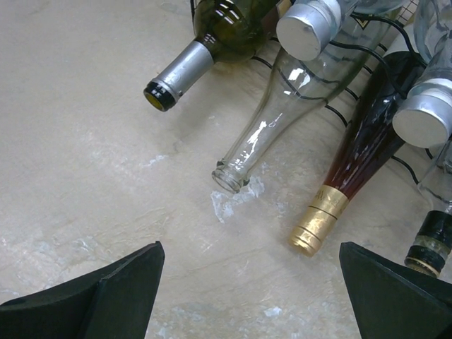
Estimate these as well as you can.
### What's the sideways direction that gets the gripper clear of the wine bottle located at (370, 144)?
left

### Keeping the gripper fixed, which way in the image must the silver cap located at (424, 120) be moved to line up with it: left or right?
left

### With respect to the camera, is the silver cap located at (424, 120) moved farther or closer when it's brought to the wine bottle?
farther

